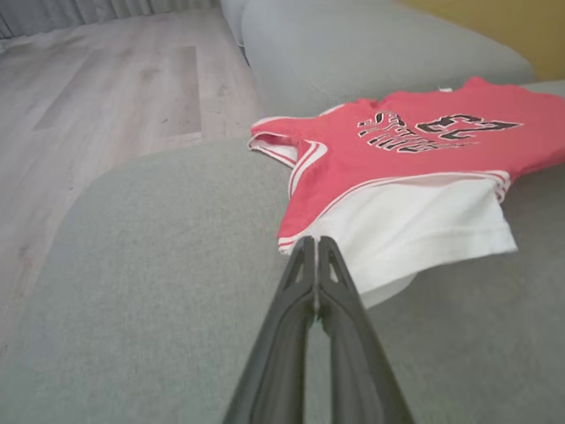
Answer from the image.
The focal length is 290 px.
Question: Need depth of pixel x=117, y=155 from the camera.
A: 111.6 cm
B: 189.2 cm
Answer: A

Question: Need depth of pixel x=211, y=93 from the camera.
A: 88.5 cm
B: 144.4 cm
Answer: B

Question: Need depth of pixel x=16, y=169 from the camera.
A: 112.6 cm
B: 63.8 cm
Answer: A

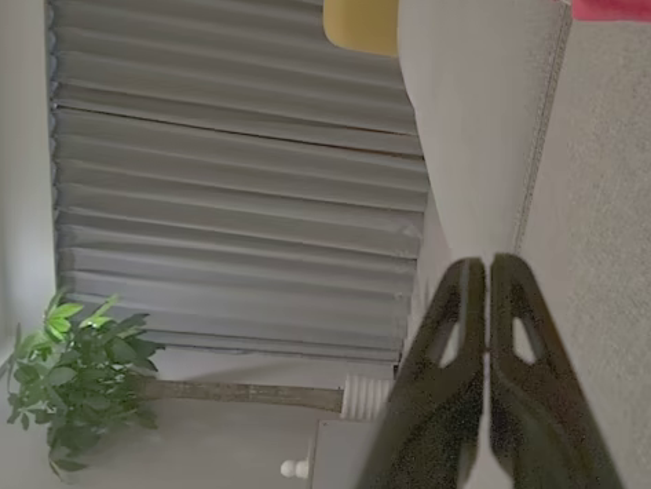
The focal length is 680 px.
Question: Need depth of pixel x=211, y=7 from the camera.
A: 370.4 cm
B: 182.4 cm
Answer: A

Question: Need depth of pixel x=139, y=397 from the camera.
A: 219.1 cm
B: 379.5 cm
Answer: B

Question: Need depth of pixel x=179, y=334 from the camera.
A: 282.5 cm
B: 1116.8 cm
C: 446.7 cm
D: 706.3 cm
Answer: C

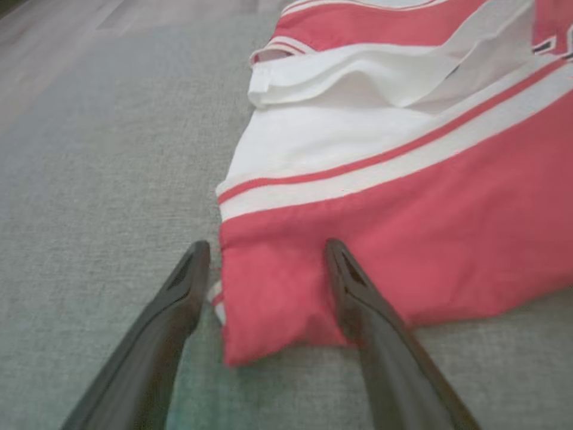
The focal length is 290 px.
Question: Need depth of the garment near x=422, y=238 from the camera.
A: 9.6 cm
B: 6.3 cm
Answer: A

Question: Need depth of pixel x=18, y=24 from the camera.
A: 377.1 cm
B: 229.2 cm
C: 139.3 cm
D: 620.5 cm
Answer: C

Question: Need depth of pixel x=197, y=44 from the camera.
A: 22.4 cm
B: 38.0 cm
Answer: A

